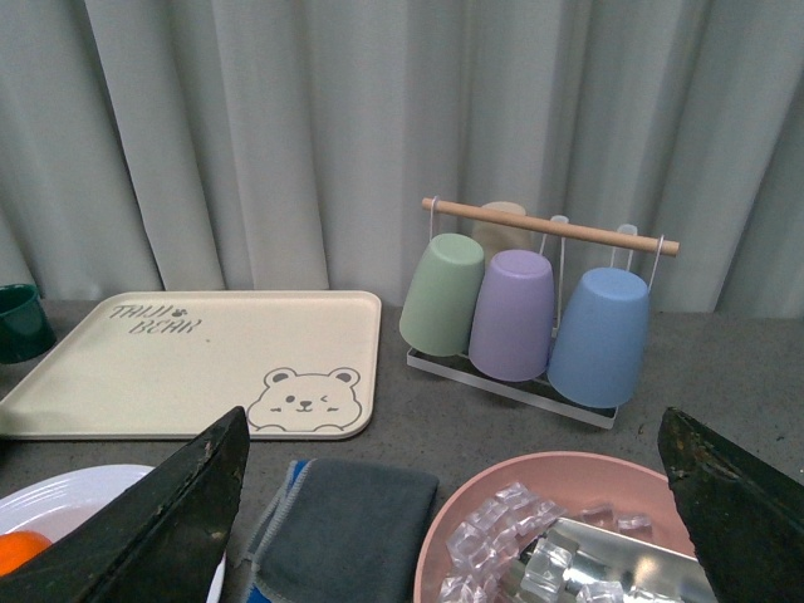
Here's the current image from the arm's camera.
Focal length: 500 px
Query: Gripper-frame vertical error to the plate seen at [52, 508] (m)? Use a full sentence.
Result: For the arm to point straight at the plate seen at [52, 508], its up/down shift in the tool frame is 0.273 meters down.
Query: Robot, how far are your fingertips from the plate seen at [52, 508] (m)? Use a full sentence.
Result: The straight-line distance between the gripper tips and the plate seen at [52, 508] is 0.444 meters.
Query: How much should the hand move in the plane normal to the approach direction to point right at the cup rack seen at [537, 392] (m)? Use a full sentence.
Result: In gripper coordinates, pointing the fingers straight at the cup rack seen at [537, 392] calls for a shift of 0.127 meters to the right and 0.258 meters down.
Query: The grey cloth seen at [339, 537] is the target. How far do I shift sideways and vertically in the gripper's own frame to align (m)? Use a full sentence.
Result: The in-plane displacement from the gripper axis to the grey cloth seen at [339, 537] amounts to 0.055 meters to the left and 0.264 meters down.
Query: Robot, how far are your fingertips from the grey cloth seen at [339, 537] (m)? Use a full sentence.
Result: The straight-line distance between the gripper tips and the grey cloth seen at [339, 537] is 0.313 meters.
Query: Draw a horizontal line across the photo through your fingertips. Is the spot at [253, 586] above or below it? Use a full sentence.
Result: The spot at [253, 586] appears below the fingertips in the photo.
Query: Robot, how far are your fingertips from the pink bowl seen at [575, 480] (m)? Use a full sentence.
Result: The straight-line distance between the gripper tips and the pink bowl seen at [575, 480] is 0.273 meters.
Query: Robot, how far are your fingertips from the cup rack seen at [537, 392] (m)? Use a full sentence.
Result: The straight-line distance between the gripper tips and the cup rack seen at [537, 392] is 0.431 meters.
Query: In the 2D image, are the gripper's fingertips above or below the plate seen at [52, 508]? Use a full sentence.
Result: In the 2D image, the gripper's fingertips are above the plate seen at [52, 508].
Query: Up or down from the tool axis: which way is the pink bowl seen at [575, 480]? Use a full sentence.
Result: To aim directly at the pink bowl seen at [575, 480], the end effector must shift, in its own frame, down.
